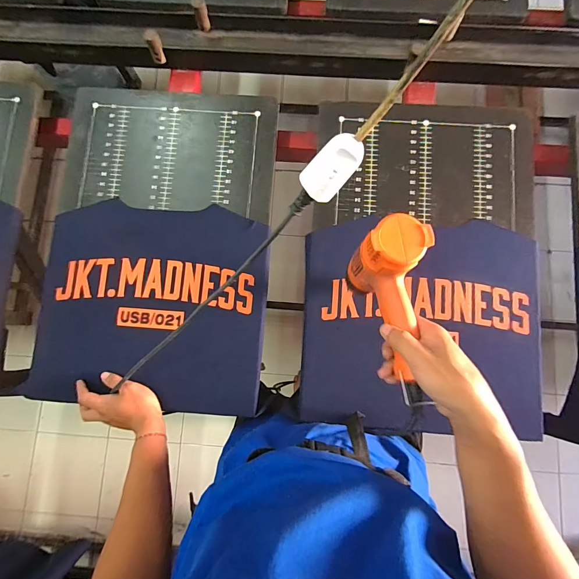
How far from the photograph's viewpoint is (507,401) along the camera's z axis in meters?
0.572

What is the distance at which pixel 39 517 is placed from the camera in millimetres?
1381

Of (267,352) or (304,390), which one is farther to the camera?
(267,352)

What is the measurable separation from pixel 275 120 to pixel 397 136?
0.234 m

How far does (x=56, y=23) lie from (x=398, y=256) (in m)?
0.854

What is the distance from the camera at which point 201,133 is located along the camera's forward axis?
2.102 ft

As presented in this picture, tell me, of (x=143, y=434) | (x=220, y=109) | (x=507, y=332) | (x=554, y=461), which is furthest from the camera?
(x=554, y=461)

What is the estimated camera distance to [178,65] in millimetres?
659

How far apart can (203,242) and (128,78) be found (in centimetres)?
139.8

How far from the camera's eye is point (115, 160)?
0.632 metres

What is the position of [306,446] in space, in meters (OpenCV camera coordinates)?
(0.022, 0.210, 0.442)

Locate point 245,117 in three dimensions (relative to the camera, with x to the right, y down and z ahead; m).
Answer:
(-0.087, -0.333, 0.641)

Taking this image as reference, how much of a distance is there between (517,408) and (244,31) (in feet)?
2.849

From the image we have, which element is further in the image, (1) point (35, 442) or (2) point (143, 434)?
(1) point (35, 442)

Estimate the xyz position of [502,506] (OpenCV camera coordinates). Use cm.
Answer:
(20.3, 20.8, 32.1)

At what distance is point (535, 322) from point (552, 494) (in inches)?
51.56

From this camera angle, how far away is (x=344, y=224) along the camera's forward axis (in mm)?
611

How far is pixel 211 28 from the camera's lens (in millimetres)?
662

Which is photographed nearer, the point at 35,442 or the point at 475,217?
the point at 475,217

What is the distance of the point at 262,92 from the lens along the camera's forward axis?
162.3cm

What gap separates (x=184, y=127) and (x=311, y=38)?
30.5cm

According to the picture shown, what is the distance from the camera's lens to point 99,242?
607 mm

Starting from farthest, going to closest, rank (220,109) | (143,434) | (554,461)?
(554,461) → (220,109) → (143,434)
